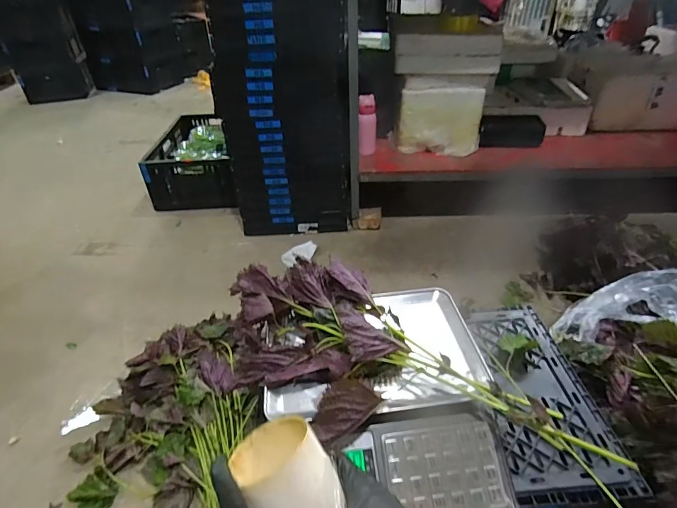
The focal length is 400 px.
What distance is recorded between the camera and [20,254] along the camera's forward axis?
4.659 feet

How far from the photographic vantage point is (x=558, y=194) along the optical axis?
1.578 m

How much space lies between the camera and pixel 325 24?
1.143 metres

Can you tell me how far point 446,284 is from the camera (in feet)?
4.246

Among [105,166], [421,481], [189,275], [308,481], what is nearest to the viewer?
[308,481]

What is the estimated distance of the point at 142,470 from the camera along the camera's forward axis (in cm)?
82.3

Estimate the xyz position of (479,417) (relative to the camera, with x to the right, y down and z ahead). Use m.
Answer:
(0.205, 0.238, 0.578)

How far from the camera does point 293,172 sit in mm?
1401

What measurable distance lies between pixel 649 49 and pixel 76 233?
2.814 metres

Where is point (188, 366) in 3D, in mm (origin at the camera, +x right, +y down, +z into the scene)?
(-344, 259, 916)

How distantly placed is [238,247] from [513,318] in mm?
978

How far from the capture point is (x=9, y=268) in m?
1.348

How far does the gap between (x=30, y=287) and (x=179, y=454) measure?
0.842m

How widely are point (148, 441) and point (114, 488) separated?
9.9 cm

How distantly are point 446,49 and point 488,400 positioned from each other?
1.165 m

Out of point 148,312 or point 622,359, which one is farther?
point 148,312

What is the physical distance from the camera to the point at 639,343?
3.101 ft

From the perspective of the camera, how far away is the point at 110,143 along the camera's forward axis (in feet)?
7.411

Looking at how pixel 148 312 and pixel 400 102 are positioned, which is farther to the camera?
pixel 400 102

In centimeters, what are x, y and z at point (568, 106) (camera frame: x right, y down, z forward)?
(89.3, -57.3, 154.8)

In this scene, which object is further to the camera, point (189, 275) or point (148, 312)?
point (189, 275)

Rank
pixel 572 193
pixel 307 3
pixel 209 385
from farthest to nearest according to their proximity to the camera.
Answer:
pixel 572 193
pixel 307 3
pixel 209 385

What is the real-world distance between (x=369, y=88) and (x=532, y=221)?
865mm
